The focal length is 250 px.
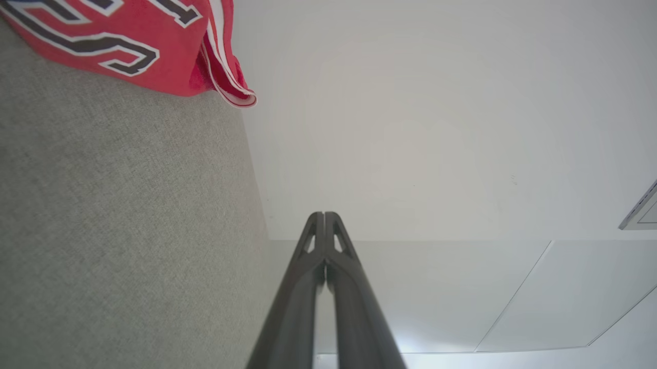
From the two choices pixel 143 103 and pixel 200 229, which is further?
pixel 200 229

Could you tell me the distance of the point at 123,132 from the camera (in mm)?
152

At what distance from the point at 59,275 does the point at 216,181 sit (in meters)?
0.156

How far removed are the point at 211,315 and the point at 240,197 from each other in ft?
0.464

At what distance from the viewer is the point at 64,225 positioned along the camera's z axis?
4.63 inches

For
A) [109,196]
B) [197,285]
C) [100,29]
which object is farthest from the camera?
[197,285]

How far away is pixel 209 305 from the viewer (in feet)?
0.803

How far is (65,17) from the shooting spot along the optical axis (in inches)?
3.62

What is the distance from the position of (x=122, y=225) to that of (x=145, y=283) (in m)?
0.046

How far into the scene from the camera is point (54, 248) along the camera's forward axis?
0.113 metres

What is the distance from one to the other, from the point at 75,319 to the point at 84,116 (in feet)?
0.347

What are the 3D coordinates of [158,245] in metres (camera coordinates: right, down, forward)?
(-0.120, 0.049, 0.179)

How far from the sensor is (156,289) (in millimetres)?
176

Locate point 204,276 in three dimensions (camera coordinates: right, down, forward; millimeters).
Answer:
(-116, 94, 237)

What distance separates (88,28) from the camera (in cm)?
10.0

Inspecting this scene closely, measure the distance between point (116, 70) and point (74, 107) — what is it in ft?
0.092

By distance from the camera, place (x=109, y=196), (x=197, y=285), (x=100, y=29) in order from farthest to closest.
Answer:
1. (x=197, y=285)
2. (x=109, y=196)
3. (x=100, y=29)

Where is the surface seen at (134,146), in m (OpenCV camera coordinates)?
(-0.123, -0.020, 0.159)

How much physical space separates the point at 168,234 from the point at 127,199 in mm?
46

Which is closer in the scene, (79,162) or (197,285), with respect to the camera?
(79,162)

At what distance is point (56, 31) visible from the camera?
9.4cm

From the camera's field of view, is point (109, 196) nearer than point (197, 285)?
Yes

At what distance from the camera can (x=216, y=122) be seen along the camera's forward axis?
271mm
